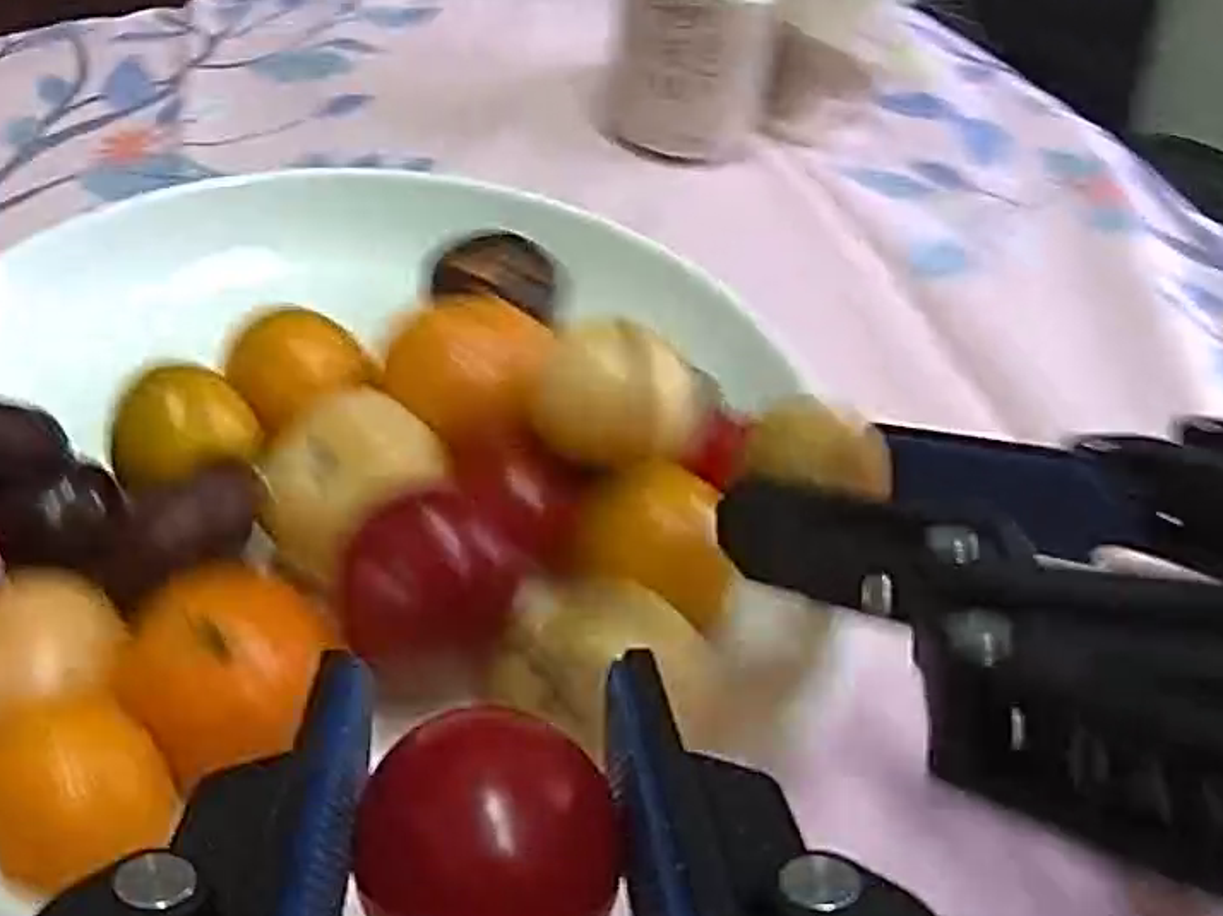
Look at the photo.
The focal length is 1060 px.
**Question:** To drag a selection box from the center of the red tomato at pixel [483, 824] to the center of the red fruit at pixel [427, 577] in top-origin pixel coordinates, would the y displacement be positive or negative?
**Answer:** negative

**Question:** If a depth cutoff kept only the closer of the red fruit at pixel [427, 577] and the red tomato at pixel [483, 824], would the red fruit at pixel [427, 577] be kept?
**Answer:** no

**Question:** Which direction should the red tomato at pixel [483, 824] be pushed, away from the camera or toward the camera, so it ends up the same distance from the lens as the red fruit at pixel [427, 577]?
**Answer:** away from the camera

**Question:** From which side should air be blown at the red fruit at pixel [427, 577] to move it away from the photo's middle, right or left?
**Answer:** right

